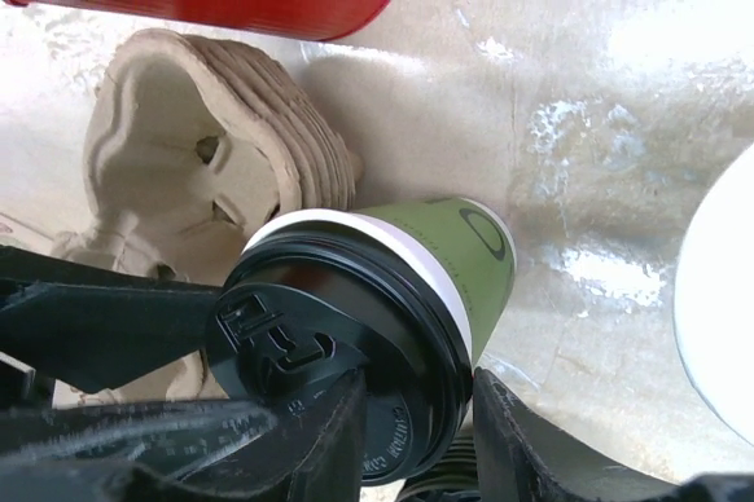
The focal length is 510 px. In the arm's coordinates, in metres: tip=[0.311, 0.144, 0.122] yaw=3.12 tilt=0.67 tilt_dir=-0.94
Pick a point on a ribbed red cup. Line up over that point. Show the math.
Ribbed red cup: pixel (312, 20)
Spot straight below the gripper: (420, 379)
Gap right in the picture ≈ -0.085 m
Gap up in the picture ≈ 0.111 m
Picture right, in the arm's axes = (cos(yaw), sin(yaw)) = (cos(3.12), sin(3.12)) = (-1.000, 0.022)
Picture up, in the arm's axes = (-sin(yaw), cos(yaw)) = (-0.022, -1.000)
Move = gap right × picture right + gap up × picture up = -0.085 × (-1.000, 0.022) + 0.111 × (-0.022, -1.000) = (0.083, -0.113) m
Goal = tip + move = (0.311, 0.144) + (0.083, -0.113) = (0.394, 0.031) m
Length of the move = √(0.083² + (-0.113)²) = 0.140 m
Lined up to begin with (within 0.02 m)? 0.140 ≥ 0.02, so no
